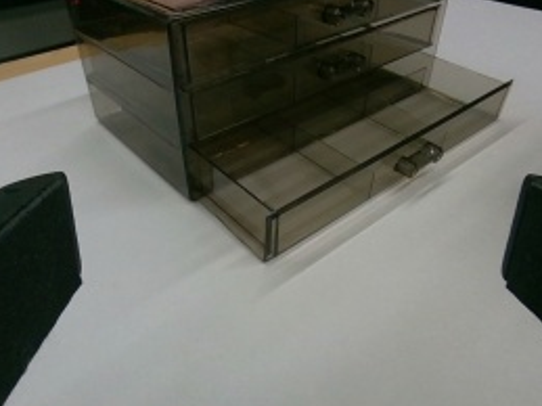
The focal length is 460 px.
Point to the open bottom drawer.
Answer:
(358, 158)

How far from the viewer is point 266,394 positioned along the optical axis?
0.18 meters

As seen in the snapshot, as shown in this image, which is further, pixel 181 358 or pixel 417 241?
pixel 417 241

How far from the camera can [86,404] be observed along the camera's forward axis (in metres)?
0.17

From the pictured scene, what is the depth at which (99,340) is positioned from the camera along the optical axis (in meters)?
0.20

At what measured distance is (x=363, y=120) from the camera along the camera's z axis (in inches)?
13.40

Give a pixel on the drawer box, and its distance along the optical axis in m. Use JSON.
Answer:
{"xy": [233, 76], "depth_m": 0.244}

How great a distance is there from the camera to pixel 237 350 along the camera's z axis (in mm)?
192

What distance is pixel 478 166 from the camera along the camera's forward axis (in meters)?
0.30

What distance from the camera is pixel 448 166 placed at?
30.1 cm

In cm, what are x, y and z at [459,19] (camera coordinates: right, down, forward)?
(22.1, -21.5, 54.2)

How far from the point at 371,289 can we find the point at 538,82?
0.30 m

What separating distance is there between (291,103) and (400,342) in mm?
157

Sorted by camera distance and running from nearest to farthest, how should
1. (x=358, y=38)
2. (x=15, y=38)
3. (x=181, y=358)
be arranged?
(x=181, y=358), (x=358, y=38), (x=15, y=38)

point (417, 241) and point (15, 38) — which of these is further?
point (15, 38)

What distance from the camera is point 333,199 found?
24.3 centimetres

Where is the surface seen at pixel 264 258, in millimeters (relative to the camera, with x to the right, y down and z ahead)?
(-3, 28, 231)

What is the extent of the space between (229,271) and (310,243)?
4.7 cm

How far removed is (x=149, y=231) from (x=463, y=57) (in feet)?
1.18
